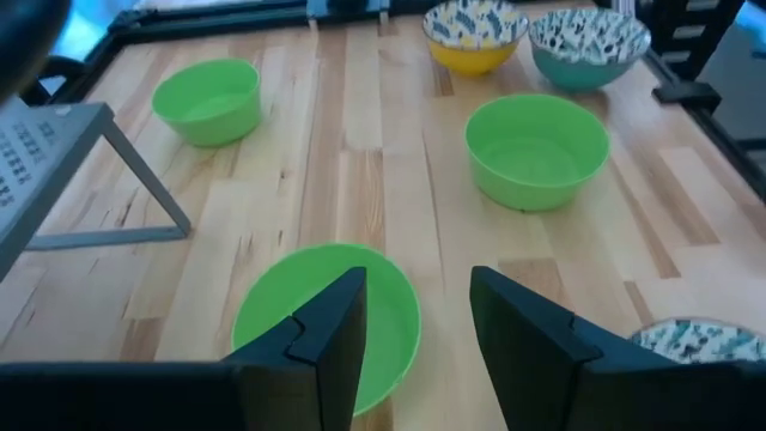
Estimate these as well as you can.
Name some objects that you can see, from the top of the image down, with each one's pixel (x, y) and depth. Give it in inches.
patterned plate: [473, 24]; 19.4 in
patterned plate: [594, 36]; 17.7 in
yellow patterned bowl: [468, 37]; 19.6 in
teal patterned bowl: [577, 49]; 18.1 in
green bowl: [214, 103]; 18.7 in
gray metal rack: [41, 149]; 9.0 in
green bowl: [528, 152]; 15.0 in
green bowl: [394, 323]; 11.1 in
patterned plate: [682, 341]; 8.5 in

